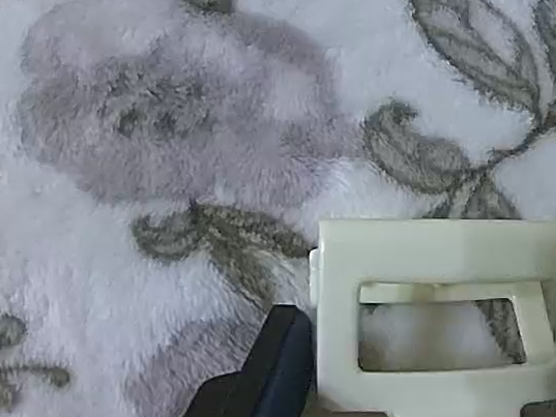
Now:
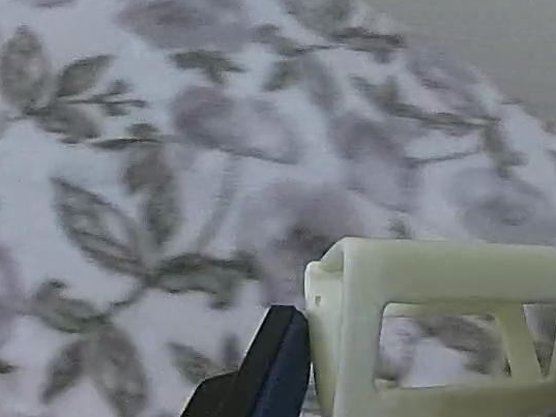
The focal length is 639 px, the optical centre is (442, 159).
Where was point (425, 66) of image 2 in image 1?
out of view
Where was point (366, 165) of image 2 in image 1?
out of view
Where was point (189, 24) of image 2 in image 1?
out of view
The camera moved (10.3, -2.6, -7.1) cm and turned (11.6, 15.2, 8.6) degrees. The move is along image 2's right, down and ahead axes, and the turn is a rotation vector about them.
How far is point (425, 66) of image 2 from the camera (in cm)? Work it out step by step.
Same point in image 1: out of view, so can't triangulate
Depth ≈ 40.7 cm
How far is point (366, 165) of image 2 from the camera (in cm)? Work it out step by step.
Same point in image 1: out of view, so can't triangulate
Depth ≈ 33.5 cm
